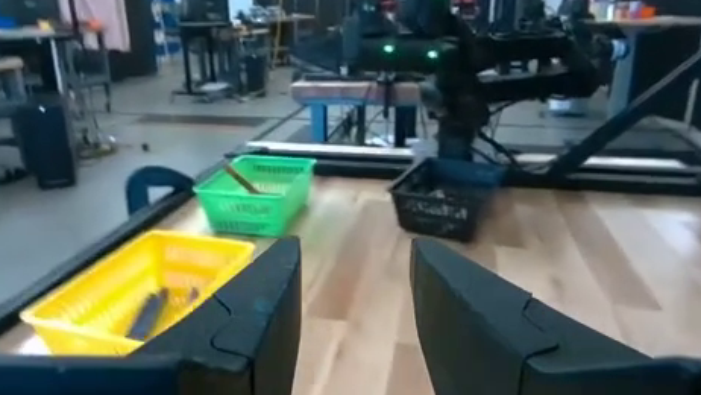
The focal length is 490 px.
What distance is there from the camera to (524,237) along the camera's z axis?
582mm

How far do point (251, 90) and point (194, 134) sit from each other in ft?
5.02

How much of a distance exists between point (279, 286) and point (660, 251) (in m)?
0.58

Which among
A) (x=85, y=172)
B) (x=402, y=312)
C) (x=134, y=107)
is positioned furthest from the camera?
(x=134, y=107)

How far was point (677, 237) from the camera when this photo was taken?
0.58m

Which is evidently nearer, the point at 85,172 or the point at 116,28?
the point at 85,172

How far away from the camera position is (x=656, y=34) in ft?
12.62

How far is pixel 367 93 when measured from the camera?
174.4 cm

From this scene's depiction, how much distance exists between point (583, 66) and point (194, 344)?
842mm

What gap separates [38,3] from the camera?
149.37 inches

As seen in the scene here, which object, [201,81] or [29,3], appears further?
[201,81]

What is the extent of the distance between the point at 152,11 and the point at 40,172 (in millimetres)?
2878

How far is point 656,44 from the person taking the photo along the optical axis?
387.1 centimetres

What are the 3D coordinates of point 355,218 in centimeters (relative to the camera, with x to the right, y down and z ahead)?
(0.5, 2.6, 64.0)

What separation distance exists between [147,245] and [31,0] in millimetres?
4402

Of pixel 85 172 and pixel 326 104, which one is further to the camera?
pixel 85 172

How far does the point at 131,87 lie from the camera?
5.69 meters

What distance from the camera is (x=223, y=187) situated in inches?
24.92

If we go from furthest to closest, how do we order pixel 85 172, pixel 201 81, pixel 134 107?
pixel 201 81 > pixel 134 107 > pixel 85 172

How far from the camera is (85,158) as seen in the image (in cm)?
390.6

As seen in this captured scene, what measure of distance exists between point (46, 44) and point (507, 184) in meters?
4.49

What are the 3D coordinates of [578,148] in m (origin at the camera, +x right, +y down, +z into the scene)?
(0.320, -0.070, 0.710)

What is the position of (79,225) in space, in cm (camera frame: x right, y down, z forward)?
(-155.6, 16.2, 271.8)
